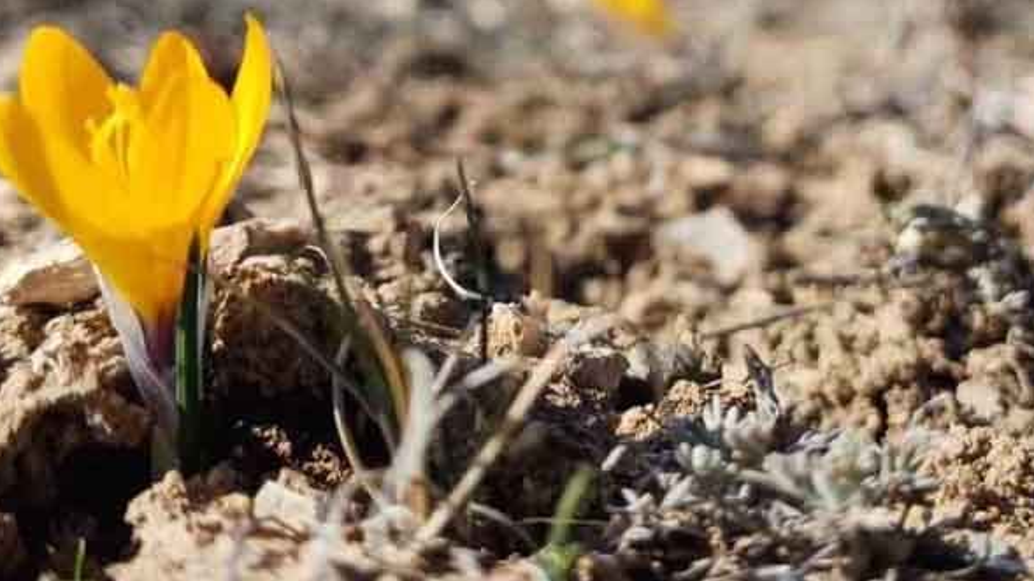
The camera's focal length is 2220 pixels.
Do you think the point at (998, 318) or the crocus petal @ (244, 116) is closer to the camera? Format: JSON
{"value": "crocus petal @ (244, 116)"}
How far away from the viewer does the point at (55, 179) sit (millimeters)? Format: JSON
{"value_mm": 364}
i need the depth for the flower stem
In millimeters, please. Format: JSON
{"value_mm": 382}
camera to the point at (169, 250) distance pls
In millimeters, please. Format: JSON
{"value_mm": 376}
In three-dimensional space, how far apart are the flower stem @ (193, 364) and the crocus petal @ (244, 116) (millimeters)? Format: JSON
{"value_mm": 45}
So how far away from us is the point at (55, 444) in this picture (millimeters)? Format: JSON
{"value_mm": 400}
